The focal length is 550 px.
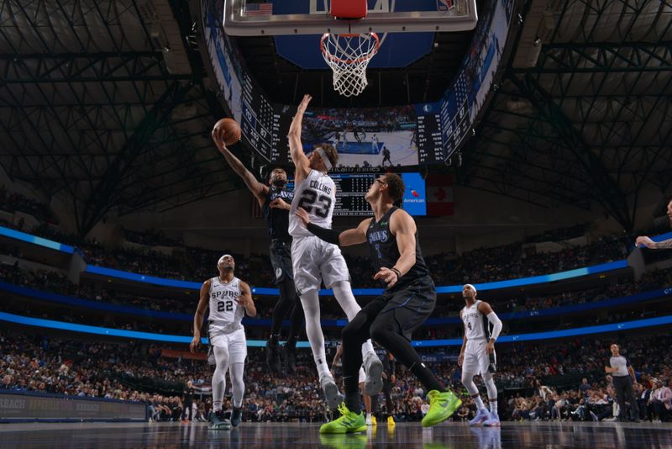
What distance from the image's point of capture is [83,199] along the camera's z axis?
32.7 m

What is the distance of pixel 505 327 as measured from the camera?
112 ft

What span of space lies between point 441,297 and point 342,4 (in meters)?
32.1

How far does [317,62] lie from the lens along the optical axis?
79.2ft

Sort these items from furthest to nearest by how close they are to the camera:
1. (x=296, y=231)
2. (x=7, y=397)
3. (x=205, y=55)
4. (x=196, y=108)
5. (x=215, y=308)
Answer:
(x=196, y=108), (x=205, y=55), (x=7, y=397), (x=215, y=308), (x=296, y=231)

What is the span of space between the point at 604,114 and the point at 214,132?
24287 mm

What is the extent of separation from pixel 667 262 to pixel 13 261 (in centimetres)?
3490

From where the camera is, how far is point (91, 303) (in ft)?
98.8

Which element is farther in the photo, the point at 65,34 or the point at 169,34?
the point at 65,34

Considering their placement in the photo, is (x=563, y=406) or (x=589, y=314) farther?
(x=589, y=314)

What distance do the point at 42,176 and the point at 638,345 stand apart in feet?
107

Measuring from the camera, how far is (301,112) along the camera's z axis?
19.6 ft

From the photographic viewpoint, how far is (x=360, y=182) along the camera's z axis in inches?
880

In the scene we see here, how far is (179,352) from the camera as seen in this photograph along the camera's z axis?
33.6 metres

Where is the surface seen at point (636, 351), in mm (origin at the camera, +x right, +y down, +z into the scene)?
(14778, 6263, 27250)

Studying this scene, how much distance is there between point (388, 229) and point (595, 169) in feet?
83.4

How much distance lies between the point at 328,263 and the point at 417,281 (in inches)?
61.5

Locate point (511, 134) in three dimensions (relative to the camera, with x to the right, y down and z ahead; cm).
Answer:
(895, -461, 2828)

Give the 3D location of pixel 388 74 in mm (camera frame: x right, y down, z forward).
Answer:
(2530, -7226, 26688)

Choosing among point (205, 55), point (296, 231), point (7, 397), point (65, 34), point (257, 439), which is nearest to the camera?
point (257, 439)

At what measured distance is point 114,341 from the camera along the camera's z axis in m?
32.6

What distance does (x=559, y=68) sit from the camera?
20.7 meters

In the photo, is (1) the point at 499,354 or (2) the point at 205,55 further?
(1) the point at 499,354
